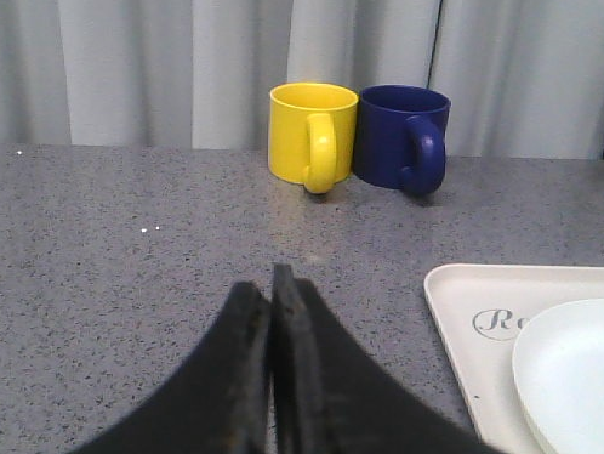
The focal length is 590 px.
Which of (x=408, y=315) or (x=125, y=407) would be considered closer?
(x=125, y=407)

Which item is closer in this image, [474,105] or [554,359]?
[554,359]

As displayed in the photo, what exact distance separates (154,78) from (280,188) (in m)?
0.200

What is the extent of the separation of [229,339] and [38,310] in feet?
1.171

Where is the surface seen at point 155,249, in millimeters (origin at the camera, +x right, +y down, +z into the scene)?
(-118, 18, 477)

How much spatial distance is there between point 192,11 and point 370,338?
0.386 m

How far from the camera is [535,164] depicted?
2.194ft

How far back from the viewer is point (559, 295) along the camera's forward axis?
0.448 meters

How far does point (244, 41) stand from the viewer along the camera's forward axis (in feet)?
2.007

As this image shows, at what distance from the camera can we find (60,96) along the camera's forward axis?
65.0 cm

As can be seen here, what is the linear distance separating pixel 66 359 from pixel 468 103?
482mm

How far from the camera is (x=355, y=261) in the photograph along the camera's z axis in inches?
18.77

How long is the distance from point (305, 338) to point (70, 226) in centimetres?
45.6

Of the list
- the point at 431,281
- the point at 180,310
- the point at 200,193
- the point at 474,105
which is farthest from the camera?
the point at 474,105

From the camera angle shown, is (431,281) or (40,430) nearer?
(40,430)

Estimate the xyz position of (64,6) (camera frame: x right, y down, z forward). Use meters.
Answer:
(-0.239, -0.222, 0.578)

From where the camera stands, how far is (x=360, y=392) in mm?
78

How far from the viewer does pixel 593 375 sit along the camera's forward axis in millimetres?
379

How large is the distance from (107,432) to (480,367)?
346mm

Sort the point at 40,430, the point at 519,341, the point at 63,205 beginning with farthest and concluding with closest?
the point at 63,205
the point at 519,341
the point at 40,430

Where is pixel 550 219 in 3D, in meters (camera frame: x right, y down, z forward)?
(0.224, -0.008, 0.556)

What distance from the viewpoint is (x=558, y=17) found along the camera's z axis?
607mm

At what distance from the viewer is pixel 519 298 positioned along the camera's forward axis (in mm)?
442
